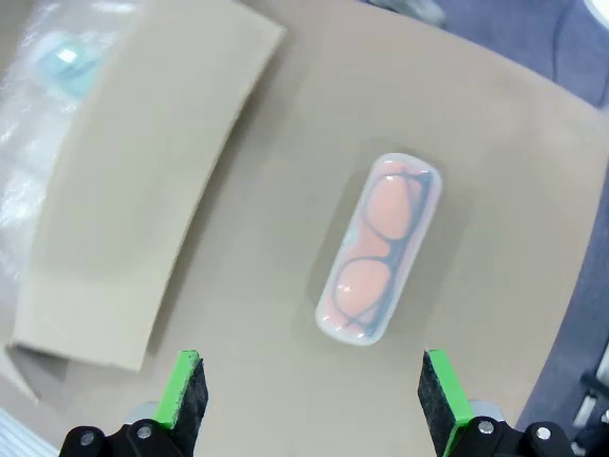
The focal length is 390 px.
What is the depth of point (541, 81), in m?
0.318
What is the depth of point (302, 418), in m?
0.347
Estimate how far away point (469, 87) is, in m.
0.320
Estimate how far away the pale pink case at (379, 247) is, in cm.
34.4
